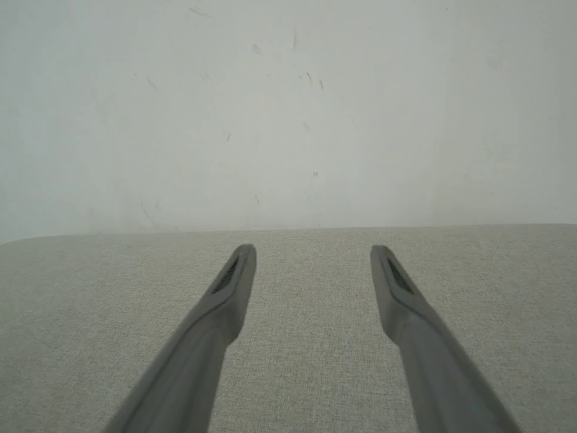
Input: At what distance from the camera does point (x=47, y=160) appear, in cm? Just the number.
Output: 67.7
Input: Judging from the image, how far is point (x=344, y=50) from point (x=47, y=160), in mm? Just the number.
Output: 667
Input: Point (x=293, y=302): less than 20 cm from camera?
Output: no
